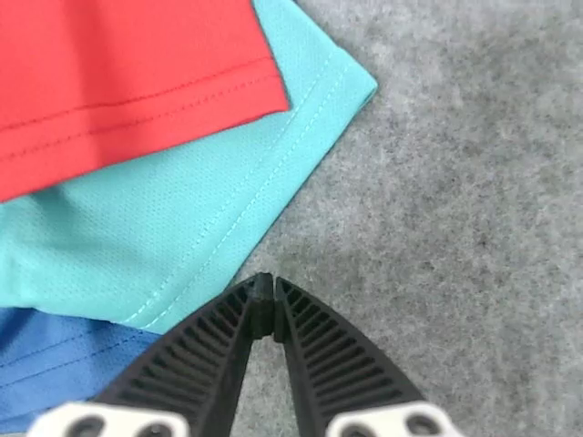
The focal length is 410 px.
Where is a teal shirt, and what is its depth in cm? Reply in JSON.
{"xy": [165, 238], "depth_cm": 13.6}
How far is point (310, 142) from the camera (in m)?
0.139
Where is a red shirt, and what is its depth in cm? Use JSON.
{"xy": [127, 74], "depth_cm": 13.7}
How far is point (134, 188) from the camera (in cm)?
13.7
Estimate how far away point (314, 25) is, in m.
0.140
